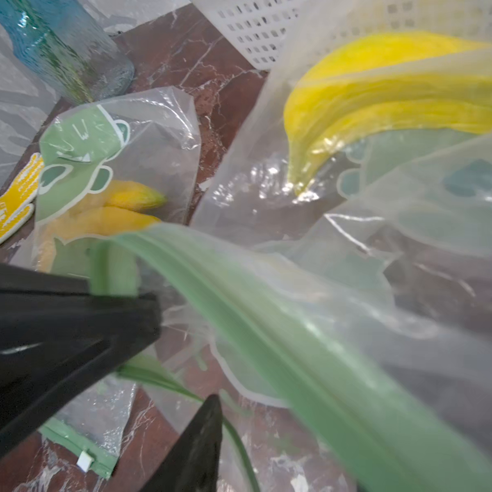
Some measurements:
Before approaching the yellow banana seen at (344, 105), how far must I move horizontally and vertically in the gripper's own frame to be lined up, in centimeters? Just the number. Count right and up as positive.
+3.7, +8.5

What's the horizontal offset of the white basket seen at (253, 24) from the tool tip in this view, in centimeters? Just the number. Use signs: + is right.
-3.0

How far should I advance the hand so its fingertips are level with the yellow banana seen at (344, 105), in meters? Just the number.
0.140

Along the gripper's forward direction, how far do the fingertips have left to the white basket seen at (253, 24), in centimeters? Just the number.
24.7

